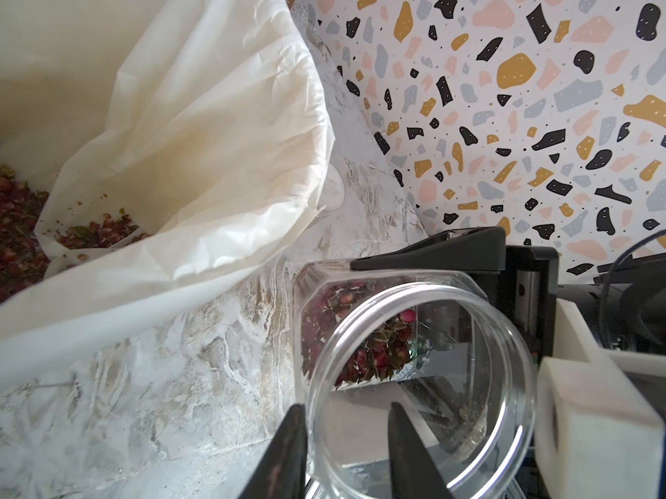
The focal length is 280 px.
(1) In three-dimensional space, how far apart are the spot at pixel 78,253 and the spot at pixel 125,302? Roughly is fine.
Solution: That's roughly 29 cm.
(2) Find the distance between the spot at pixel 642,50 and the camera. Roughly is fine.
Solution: Close to 44 cm.
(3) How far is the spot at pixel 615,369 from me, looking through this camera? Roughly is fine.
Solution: It's about 9 cm away.
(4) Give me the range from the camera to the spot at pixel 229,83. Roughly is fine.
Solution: About 17 cm from the camera.
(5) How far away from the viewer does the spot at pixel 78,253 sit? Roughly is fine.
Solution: About 29 cm from the camera.
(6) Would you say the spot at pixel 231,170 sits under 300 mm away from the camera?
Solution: Yes
